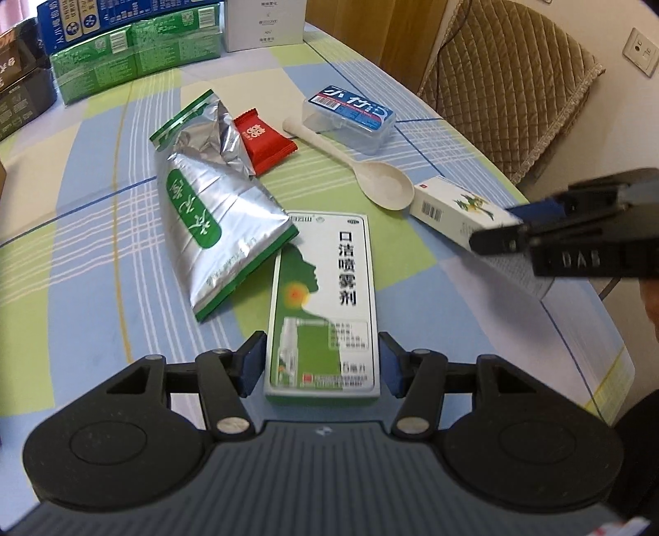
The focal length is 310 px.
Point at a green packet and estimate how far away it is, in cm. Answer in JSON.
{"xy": [321, 352], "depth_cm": 13.6}
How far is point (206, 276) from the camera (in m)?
0.170
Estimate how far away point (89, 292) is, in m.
0.171
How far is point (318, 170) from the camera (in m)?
0.257
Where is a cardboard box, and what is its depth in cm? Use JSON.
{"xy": [172, 40], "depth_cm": 30.8}
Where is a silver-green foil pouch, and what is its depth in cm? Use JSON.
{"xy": [223, 224], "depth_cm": 17.4}
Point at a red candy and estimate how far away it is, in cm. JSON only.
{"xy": [268, 147], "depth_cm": 24.5}
